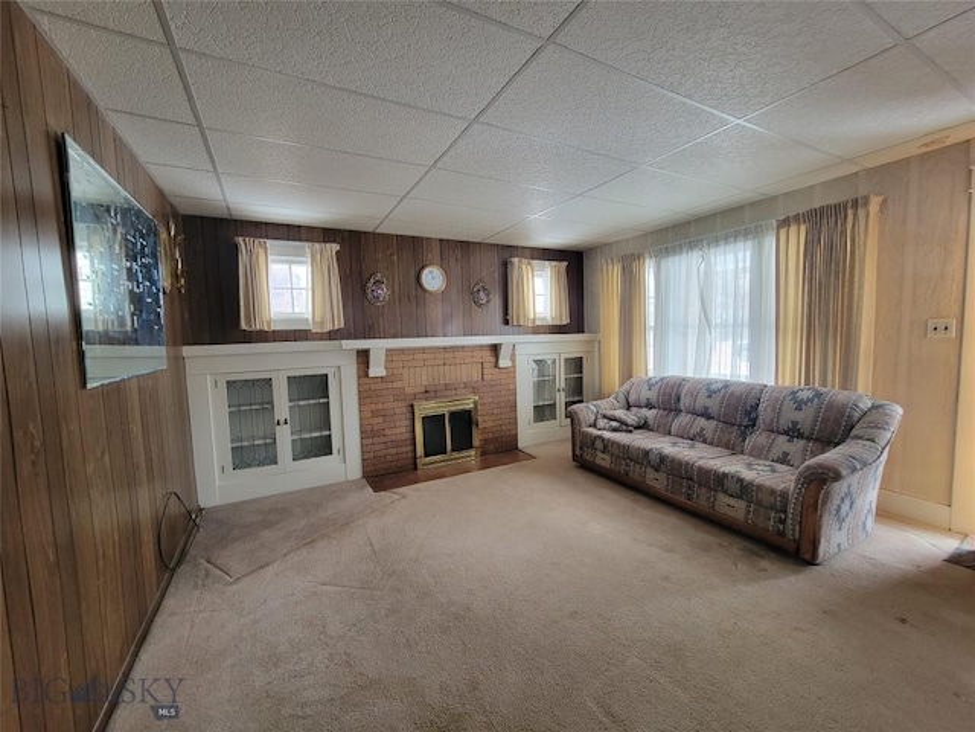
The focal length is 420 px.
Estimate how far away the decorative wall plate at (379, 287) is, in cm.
421.5
